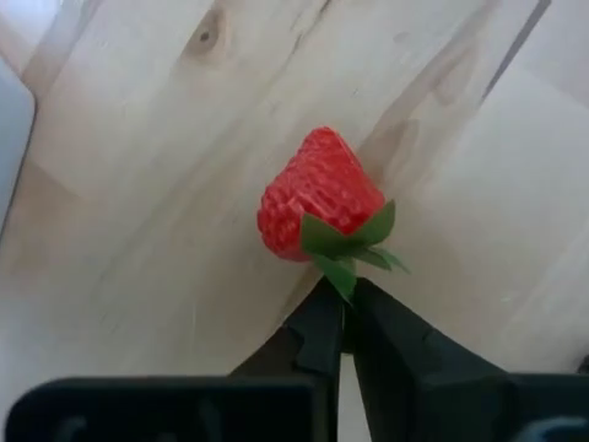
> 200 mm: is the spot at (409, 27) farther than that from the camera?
no
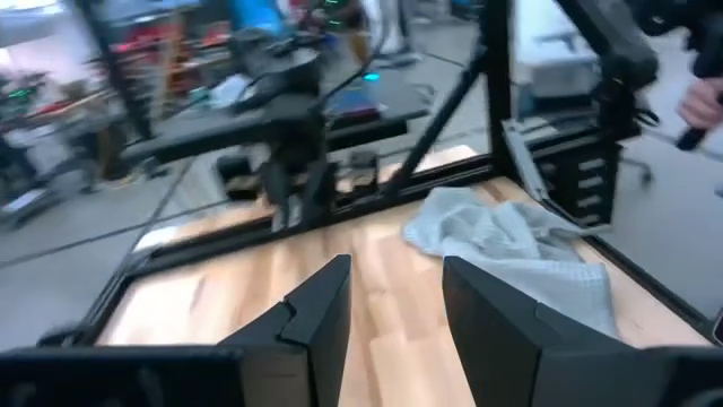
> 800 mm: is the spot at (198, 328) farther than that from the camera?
no
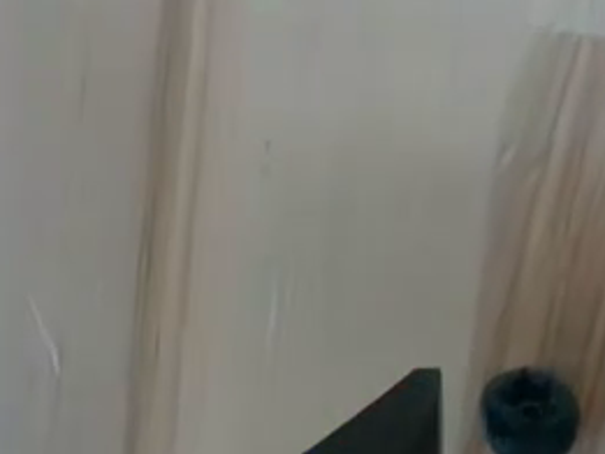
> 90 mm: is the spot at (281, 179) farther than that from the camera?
yes
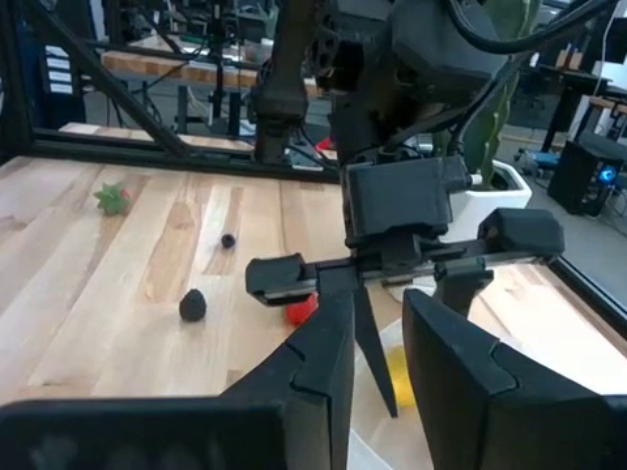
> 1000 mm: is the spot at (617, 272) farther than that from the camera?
yes
